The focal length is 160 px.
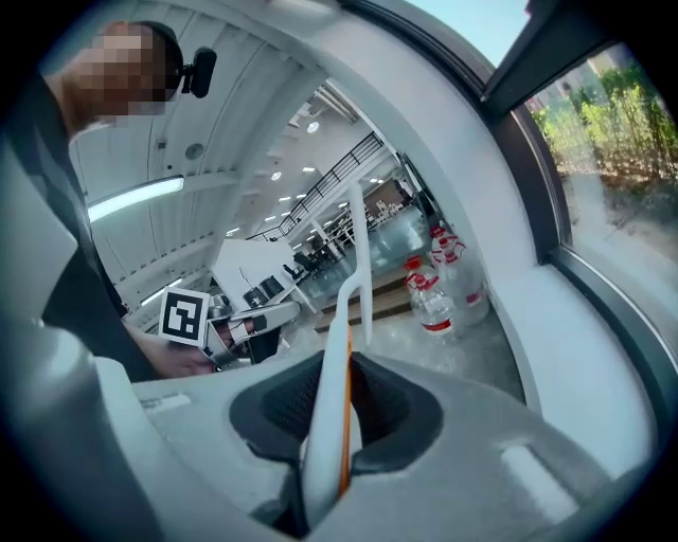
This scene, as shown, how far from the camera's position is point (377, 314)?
5.240ft

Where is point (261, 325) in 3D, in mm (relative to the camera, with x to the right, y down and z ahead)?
(-105, 71, 199)

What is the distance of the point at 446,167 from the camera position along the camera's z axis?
1.487 ft

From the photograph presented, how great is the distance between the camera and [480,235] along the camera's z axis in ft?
1.656

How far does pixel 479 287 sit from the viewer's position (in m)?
0.764

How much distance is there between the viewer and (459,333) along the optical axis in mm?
856

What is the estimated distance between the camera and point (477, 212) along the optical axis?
0.474 meters

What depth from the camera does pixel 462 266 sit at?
0.782 meters

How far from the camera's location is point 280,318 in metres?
0.215

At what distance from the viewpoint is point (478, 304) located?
79.4 cm
